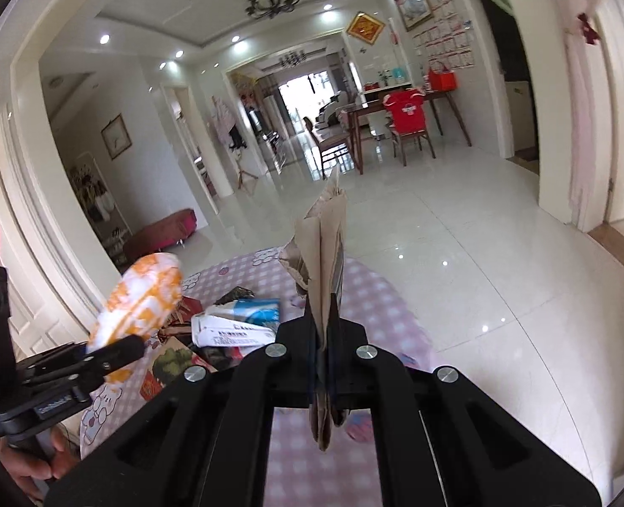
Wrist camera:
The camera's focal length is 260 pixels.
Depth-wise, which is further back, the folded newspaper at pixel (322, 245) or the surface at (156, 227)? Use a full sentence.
Of the folded newspaper at pixel (322, 245) and the surface at (156, 227), the more distant from the viewpoint is the surface at (156, 227).
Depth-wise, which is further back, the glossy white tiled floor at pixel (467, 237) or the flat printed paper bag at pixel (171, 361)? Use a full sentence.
Of the glossy white tiled floor at pixel (467, 237) and the flat printed paper bag at pixel (171, 361), the more distant from the viewpoint is the glossy white tiled floor.
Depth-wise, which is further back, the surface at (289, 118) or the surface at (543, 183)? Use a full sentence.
Of the surface at (289, 118) and the surface at (543, 183), the more distant from the viewpoint is the surface at (289, 118).
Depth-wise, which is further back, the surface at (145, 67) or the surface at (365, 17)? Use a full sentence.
Of the surface at (145, 67) and the surface at (365, 17), the more distant from the viewpoint is the surface at (365, 17).
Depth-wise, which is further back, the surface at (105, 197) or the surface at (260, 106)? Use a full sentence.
Of the surface at (105, 197) and the surface at (260, 106), the more distant from the viewpoint is the surface at (260, 106).
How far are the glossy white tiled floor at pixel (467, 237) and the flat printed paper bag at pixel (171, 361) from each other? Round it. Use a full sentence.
The real-world distance between the glossy white tiled floor at pixel (467, 237) and the flat printed paper bag at pixel (171, 361) is approximately 1.5 metres.
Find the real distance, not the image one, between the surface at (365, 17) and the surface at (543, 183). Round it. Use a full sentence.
Taking depth into account, the surface at (365, 17) and the surface at (543, 183) are 3.9 metres apart.
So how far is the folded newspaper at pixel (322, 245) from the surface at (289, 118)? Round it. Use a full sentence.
The distance separating the folded newspaper at pixel (322, 245) and the surface at (289, 118) is roughly 5.5 metres.
